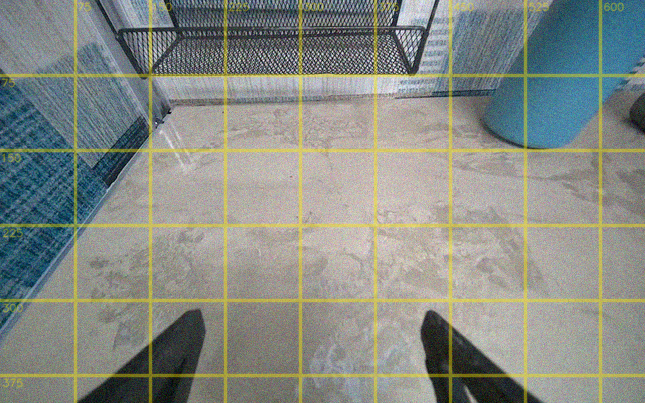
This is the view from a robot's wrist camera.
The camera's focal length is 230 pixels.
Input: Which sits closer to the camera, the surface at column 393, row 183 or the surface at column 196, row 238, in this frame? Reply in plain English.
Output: That would be the surface at column 196, row 238.
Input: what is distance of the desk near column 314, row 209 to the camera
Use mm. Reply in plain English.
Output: Approximately 237 millimetres.
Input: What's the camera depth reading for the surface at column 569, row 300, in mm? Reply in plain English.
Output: About 173 millimetres.
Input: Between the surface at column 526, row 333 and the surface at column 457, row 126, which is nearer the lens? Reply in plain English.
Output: It's the surface at column 526, row 333.
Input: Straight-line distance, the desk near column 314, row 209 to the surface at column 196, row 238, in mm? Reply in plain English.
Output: The distance is about 119 millimetres.
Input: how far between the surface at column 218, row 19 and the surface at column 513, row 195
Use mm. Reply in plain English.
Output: Looks like 433 millimetres.
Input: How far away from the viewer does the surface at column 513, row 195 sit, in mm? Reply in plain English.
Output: Estimated at 239 millimetres.
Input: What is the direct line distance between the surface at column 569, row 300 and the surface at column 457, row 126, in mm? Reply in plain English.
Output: Around 225 millimetres, point to point.
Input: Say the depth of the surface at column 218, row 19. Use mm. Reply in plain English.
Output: Somewhere near 329 millimetres.
